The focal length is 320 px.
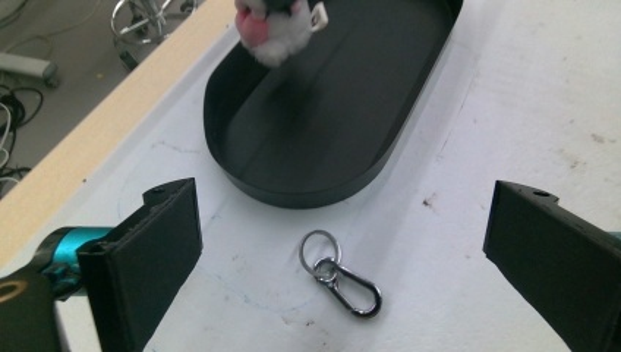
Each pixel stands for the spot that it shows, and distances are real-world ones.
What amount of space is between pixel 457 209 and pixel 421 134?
66 millimetres

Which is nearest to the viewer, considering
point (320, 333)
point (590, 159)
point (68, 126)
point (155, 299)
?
point (155, 299)

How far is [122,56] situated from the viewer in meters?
1.173

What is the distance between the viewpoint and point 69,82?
1.198 m

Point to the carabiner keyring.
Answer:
[339,272]

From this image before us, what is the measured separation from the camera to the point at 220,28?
13.43 inches

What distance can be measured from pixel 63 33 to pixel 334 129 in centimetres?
160.4

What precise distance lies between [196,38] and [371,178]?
25.0cm

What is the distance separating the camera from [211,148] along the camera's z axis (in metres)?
0.226

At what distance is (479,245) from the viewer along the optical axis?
8.35 inches

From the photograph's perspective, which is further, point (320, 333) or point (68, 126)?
point (68, 126)

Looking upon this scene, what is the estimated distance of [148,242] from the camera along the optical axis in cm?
6.6

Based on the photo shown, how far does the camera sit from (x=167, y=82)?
317mm

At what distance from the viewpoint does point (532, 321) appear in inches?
7.48

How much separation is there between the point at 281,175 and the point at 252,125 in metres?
0.054

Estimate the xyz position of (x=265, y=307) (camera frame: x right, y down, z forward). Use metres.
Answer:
(-0.029, 0.084, 0.203)

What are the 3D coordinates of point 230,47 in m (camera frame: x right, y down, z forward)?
(-0.079, -0.127, 0.314)

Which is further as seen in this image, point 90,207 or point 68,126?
point 68,126
